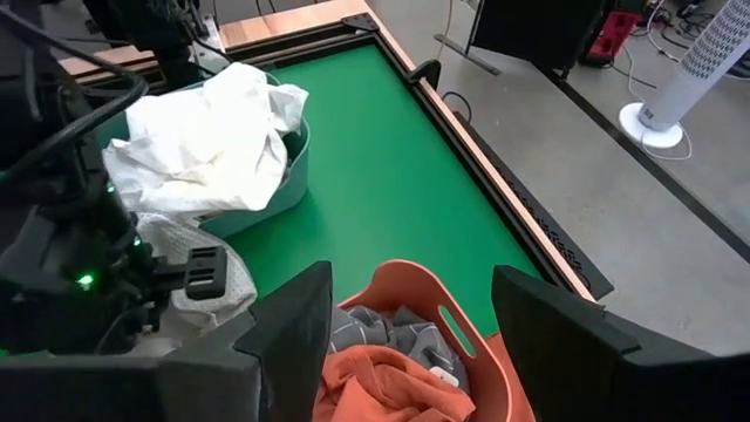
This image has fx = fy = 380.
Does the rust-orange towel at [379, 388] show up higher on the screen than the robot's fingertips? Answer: no
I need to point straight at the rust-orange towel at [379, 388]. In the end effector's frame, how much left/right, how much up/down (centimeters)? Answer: left: 1.3 cm, then down: 21.1 cm
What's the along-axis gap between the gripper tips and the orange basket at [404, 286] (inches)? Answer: about 10.4 in
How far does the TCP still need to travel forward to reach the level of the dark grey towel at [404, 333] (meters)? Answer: about 0.232 m
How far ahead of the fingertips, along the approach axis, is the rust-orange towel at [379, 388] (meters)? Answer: about 0.169 m
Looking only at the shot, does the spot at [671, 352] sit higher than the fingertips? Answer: no
